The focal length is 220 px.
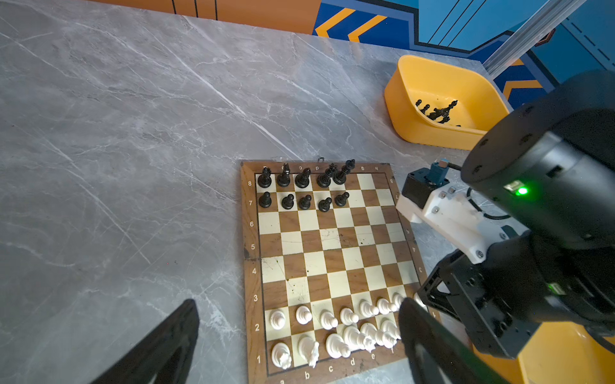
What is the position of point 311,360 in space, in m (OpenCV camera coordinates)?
(0.011, 0.154, 0.204)

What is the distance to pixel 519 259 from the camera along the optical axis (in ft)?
0.519

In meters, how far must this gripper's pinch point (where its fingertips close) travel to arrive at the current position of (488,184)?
0.125

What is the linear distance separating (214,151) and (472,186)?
0.287 metres

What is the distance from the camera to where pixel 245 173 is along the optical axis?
11.21 inches

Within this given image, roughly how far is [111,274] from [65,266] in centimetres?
4.1

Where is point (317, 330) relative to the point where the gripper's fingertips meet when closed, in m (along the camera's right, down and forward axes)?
(0.019, 0.093, 0.138)

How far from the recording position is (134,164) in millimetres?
268

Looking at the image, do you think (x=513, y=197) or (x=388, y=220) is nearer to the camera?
(x=513, y=197)

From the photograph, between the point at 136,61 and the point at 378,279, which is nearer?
the point at 378,279

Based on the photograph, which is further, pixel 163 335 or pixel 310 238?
pixel 310 238

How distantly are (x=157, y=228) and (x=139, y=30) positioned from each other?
12.68 inches

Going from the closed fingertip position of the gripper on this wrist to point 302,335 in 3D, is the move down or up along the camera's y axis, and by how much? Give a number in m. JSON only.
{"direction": "down", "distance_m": 0.095}

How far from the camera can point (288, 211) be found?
27.9 cm

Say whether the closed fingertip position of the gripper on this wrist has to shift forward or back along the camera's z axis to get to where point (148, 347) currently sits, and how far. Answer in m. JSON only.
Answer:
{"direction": "back", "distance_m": 0.027}

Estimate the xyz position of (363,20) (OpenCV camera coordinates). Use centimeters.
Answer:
(14.4, -35.4, 48.9)

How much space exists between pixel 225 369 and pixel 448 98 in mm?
624

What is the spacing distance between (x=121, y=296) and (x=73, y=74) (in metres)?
0.292

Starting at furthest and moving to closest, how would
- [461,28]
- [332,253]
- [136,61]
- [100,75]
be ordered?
1. [461,28]
2. [136,61]
3. [100,75]
4. [332,253]

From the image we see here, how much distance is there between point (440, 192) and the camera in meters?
0.204

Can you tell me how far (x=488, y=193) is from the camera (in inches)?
4.99

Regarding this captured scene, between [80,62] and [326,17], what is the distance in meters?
0.440

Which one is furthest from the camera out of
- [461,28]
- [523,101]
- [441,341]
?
[523,101]

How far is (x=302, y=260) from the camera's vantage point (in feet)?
0.845

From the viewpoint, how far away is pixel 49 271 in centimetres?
20.8

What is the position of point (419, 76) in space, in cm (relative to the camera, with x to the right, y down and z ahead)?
(25.2, -21.9, 45.4)

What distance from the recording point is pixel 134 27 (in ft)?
1.163
